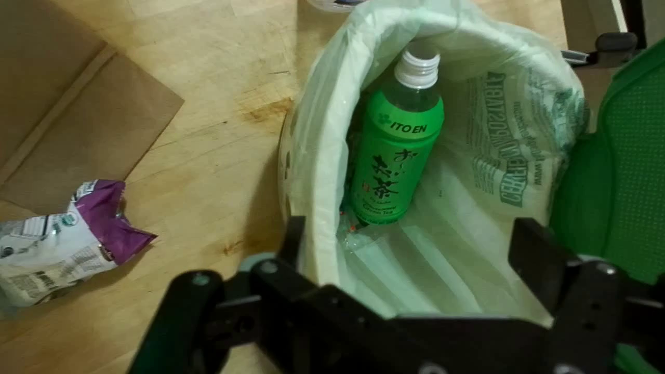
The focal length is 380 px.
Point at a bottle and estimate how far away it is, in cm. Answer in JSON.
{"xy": [402, 123], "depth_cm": 28.4}
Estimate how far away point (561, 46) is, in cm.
55.9
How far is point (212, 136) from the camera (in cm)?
40.1
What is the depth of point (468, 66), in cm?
28.2
